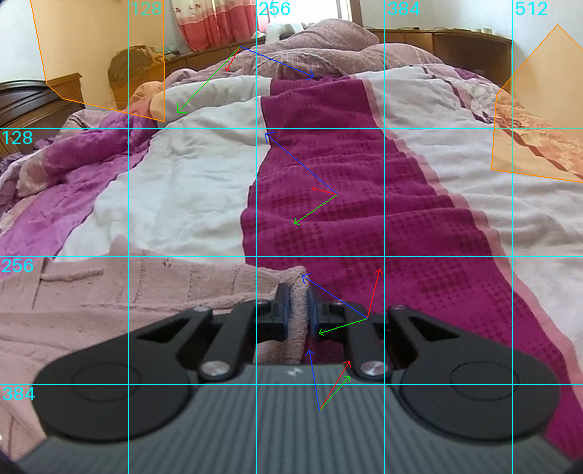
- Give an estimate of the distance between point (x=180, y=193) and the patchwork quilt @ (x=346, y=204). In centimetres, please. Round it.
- 19 centimetres
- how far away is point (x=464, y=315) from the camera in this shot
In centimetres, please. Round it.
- 13 centimetres
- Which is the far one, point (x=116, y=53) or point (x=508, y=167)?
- Point (x=116, y=53)
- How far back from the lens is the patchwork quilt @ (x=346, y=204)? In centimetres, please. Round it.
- 22 centimetres
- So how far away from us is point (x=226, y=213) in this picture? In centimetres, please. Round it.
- 26 centimetres
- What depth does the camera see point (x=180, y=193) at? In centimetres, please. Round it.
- 30 centimetres
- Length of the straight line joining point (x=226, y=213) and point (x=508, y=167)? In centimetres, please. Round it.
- 31 centimetres
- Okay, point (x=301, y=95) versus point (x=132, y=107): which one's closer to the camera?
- Point (x=301, y=95)
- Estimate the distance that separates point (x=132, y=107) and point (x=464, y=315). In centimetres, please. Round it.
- 77 centimetres
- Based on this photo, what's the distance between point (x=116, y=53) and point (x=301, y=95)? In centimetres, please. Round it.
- 266 centimetres
